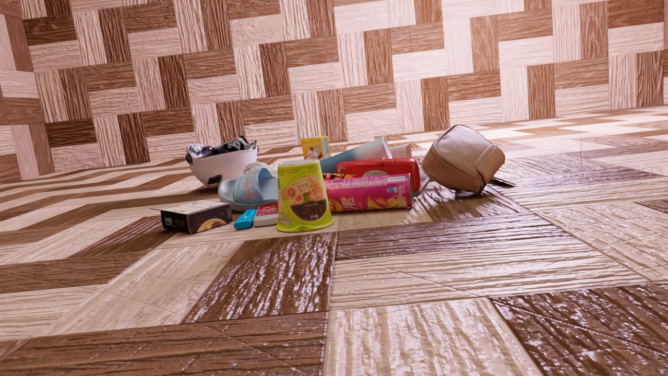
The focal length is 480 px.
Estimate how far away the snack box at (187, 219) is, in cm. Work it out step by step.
Edge pixels: (162, 224), (232, 211)
Actual size across the view ≈ 14.8 cm
Size in the image = √((232 - 162)² + (224 - 211)²) = 71 px
Depth = focal length · actual size / size in the image = 480 · 14.8 / 71 = 100.1 cm
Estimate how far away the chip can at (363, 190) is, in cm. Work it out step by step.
Edge pixels: (327, 196), (412, 189)
Actual size across the view ≈ 17.3 cm
Size in the image = √((412 - 327)² + (196 - 189)²) = 85 px
Depth = focal length · actual size / size in the image = 480 · 17.3 / 85 = 97.7 cm
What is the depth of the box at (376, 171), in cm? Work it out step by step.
Edge pixels: (339, 163), (424, 187)
Actual size across the view ≈ 20.2 cm
Size in the image = √((424 - 339)² + (187 - 163)²) = 88 px
Depth = focal length · actual size / size in the image = 480 · 20.2 / 88 = 110.2 cm
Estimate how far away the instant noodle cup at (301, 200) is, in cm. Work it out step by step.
Edge pixels: (304, 159), (304, 231)
Actual size across the view ≈ 13.6 cm
Size in the image = 231 - 159 = 72 px
Depth = focal length · actual size / size in the image = 480 · 13.6 / 72 = 90.7 cm
